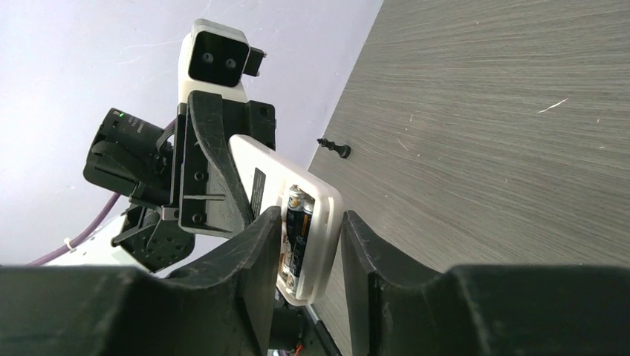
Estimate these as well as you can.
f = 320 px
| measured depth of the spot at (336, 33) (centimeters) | 70 |
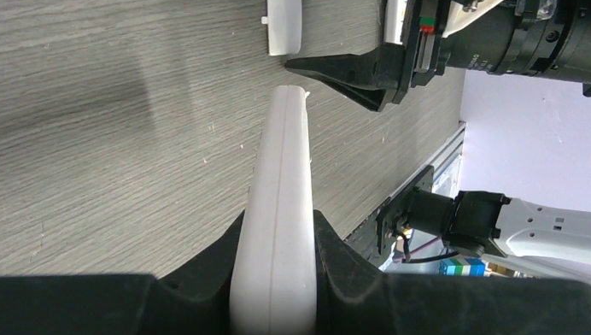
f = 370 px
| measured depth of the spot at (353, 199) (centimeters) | 44 |
